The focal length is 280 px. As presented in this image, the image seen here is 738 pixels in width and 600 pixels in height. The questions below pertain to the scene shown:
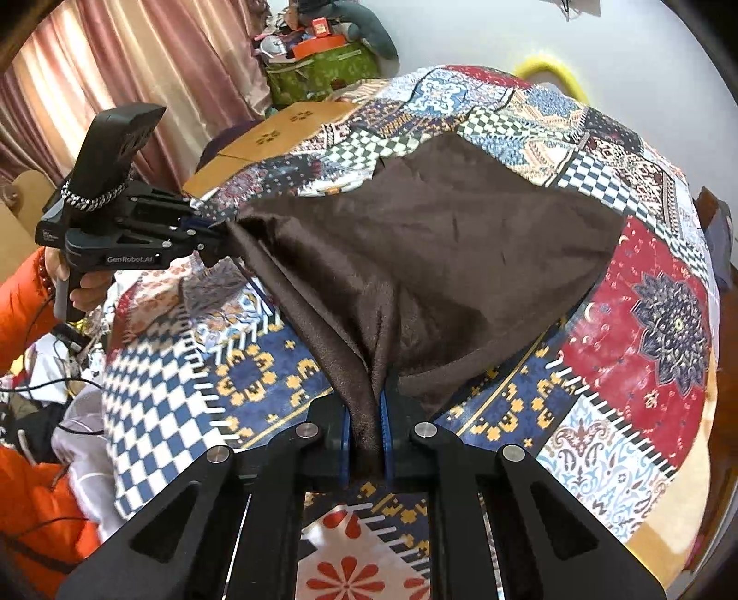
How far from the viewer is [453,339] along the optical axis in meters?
0.162

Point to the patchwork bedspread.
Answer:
[645, 300]

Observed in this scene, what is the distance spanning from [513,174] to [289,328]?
0.269 metres

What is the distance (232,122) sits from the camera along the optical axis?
1.332m

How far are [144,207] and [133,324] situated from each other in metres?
0.141

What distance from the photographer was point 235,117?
1328mm

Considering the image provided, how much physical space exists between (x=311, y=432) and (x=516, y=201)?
236mm

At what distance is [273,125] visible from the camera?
0.745 m

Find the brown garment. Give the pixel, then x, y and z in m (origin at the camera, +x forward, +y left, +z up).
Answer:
(461, 258), at (0.198, -0.074, 0.035)

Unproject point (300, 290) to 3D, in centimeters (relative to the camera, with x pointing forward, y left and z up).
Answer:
(15.3, 3.2, 0.9)

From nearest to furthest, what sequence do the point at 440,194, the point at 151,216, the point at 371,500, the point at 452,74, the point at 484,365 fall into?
1. the point at 371,500
2. the point at 484,365
3. the point at 151,216
4. the point at 440,194
5. the point at 452,74

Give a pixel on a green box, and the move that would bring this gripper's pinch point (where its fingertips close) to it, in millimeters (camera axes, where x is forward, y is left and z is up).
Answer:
(323, 69), offset (959, 195, 1260)

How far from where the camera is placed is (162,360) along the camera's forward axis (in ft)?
0.611

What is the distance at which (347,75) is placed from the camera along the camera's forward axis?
1.174 m

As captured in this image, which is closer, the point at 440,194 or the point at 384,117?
the point at 440,194

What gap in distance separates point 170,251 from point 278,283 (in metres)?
0.086

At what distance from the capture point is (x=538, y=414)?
15.0 centimetres

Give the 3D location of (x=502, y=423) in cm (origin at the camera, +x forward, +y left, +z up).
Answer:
(15.1, -8.8, -7.2)

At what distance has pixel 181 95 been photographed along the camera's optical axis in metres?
1.032

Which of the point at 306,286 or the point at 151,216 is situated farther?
the point at 151,216
